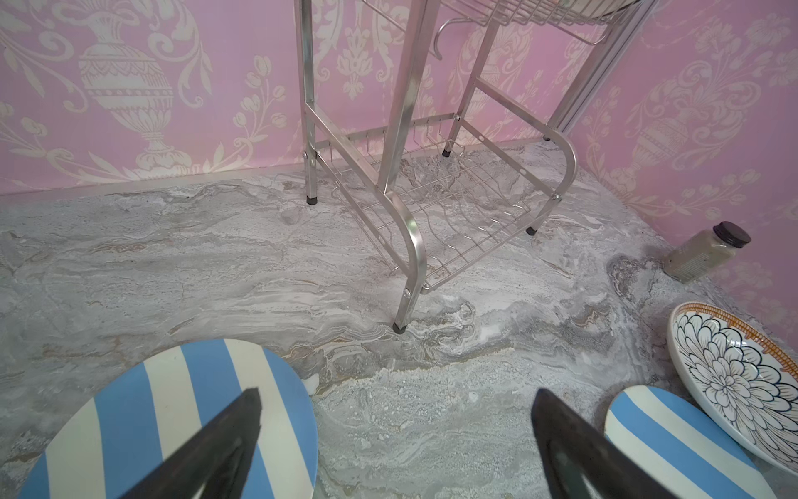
The blue-striped plate at (142, 416) — how far ahead of the fingertips along the approach axis? Use a full sentence. -> Ignoring sideways offset, the blue-striped plate at (142, 416) is ahead of the fingertips along the gripper's pointing direction by 9.5 cm.
Tell me the sideways offset of the blue-striped plate at (142, 416) relative to the end effector. Use a full sentence. -> Laterally, the blue-striped plate at (142, 416) lies away from the gripper tips by 21.6 cm left.
